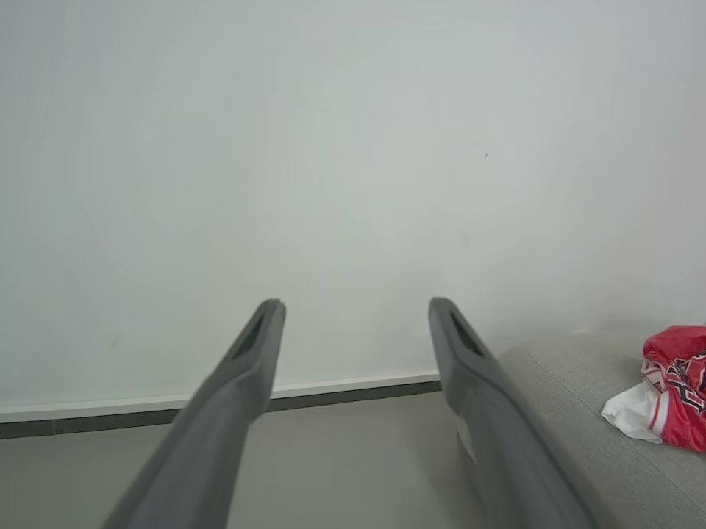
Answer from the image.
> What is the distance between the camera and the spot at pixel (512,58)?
607 mm
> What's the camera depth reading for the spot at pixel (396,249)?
697 mm
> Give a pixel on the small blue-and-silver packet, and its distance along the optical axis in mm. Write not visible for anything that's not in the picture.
not visible
